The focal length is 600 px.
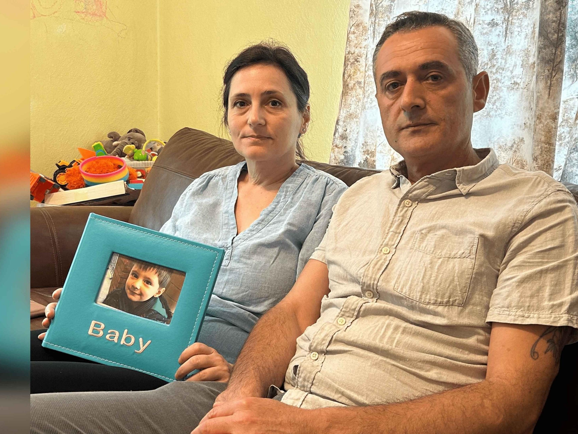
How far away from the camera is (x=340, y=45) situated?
8.64 feet

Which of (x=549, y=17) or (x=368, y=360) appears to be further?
(x=549, y=17)

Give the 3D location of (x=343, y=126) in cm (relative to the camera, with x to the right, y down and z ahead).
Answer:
(22, -36, 239)

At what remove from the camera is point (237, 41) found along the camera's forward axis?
3111 mm

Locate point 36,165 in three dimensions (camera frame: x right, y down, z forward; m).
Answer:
(-1.31, -0.27, 3.19)

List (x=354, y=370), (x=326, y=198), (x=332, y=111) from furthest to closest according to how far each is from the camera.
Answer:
(x=332, y=111) → (x=326, y=198) → (x=354, y=370)

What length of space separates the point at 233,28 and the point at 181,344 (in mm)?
2265

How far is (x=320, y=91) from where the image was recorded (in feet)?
8.90

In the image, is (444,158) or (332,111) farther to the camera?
(332,111)

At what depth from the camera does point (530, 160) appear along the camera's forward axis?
74.8 inches

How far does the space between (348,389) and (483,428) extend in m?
0.24

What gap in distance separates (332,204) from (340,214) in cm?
16

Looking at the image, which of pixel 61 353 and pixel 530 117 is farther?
pixel 530 117

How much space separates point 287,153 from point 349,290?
0.53 meters

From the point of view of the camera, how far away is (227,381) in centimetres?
119

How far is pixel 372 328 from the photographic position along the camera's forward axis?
1056mm

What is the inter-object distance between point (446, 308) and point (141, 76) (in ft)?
9.80

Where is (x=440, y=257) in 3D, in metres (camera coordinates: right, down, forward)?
(0.26, 0.07, 1.04)

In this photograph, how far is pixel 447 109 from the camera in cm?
118

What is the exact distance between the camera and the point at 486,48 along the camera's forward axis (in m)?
1.98

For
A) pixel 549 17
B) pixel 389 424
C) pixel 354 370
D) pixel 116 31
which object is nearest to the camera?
pixel 389 424

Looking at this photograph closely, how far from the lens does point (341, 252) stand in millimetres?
1215

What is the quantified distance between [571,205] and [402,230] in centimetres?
29
